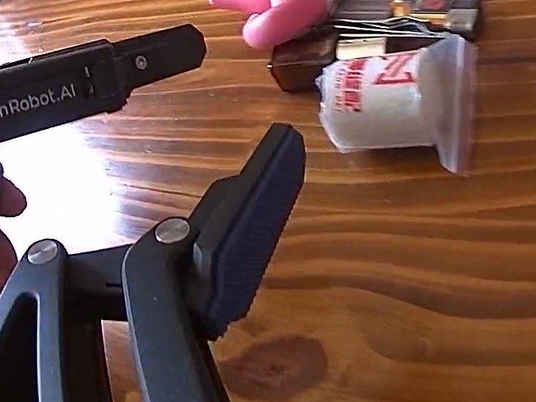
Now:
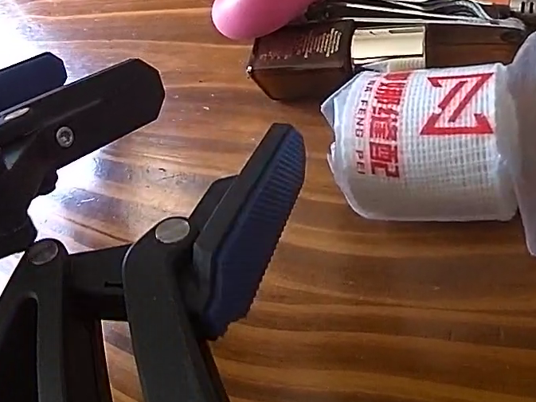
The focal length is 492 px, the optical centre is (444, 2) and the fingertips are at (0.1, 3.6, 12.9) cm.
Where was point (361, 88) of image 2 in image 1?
[340, 64]
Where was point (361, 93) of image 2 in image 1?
[340, 66]
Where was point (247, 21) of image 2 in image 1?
[267, 35]
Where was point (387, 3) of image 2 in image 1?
[362, 24]
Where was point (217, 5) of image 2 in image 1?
[246, 25]
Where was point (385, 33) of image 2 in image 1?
[360, 42]
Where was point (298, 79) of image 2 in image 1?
[302, 72]
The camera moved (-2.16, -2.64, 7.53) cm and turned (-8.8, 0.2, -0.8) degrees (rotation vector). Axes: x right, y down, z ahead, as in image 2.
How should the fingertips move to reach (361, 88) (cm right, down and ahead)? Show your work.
Match in image 1: (340, 64)
Lens distortion: small
Corrected for the turn = (340, 64) rotated by (8.8, -0.2, 0.8) degrees = (339, -13)
Parallax in y = -13 - 88 = -101 px
Pixels from centre = -13 - 2 = -15 px
Depth = (focal length * move down - pixels from centre * move ahead) / parallax = (492 * (-2.64) - (-15) * 7.53) / (-101) = (-1298.88 - (-112.95)) / (-101) = -1185.93 / (-101) = 11.7 cm
Right of the camera = (x - centre x) * depth / focal length = (361 - 444) * 11.7 / 492 = -2.0 cm
Down from the camera = (y - centre y) * depth / focal length = (88 - 2) * 11.7 / 492 = 2.0 cm
Offset = (right, down, depth) - fingertips = (-2.0, 2.0, 11.7) - (0.1, 3.6, 12.9) = (-2.1, -1.6, -1.2) cm
Between the fingers? maybe
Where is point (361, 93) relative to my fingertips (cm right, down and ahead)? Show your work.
Match in image 1: (340, 66)
Lens distortion: small
Corrected for the turn = (340, 66) rotated by (8.8, -0.2, 0.8) degrees = (339, -11)
Parallax in y = -11 - 93 = -104 px
Pixels from centre = -11 - 2 = -13 px
Depth = (focal length * move down - pixels from centre * move ahead) / parallax = (492 * (-2.64) - (-13) * 7.53) / (-104) = (-1298.88 - (-97.89)) / (-104) = -1200.99 / (-104) = 11.5 cm
Right of the camera = (x - centre x) * depth / focal length = (361 - 444) * 11.5 / 492 = -1.9 cm
Down from the camera = (y - centre y) * depth / focal length = (93 - 2) * 11.5 / 492 = 2.1 cm
Offset = (right, down, depth) - fingertips = (-1.9, 2.1, 11.5) - (0.1, 3.6, 12.9) = (-2.0, -1.5, -1.4) cm
Between the fingers? maybe
